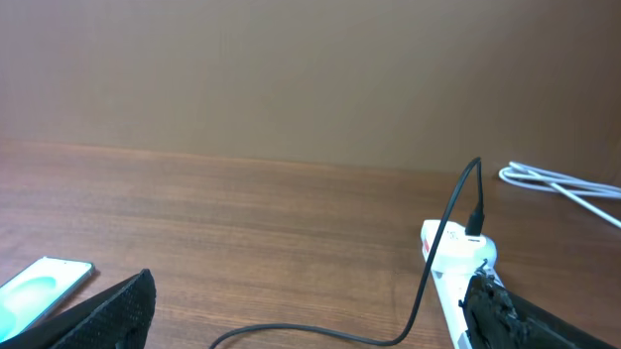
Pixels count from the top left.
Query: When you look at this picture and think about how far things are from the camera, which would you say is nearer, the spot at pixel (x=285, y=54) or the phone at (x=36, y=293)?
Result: I'd say the phone at (x=36, y=293).
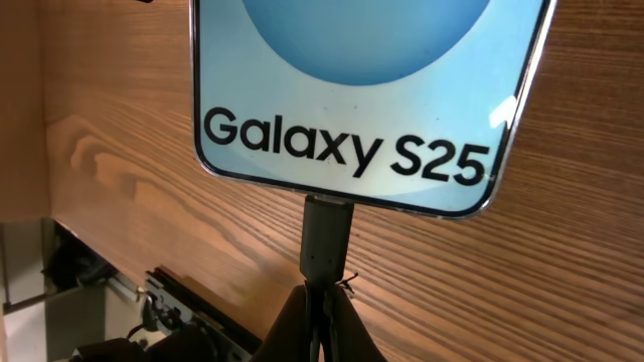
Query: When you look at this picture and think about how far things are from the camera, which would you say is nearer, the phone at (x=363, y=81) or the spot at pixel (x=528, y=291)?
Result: I'd say the phone at (x=363, y=81).
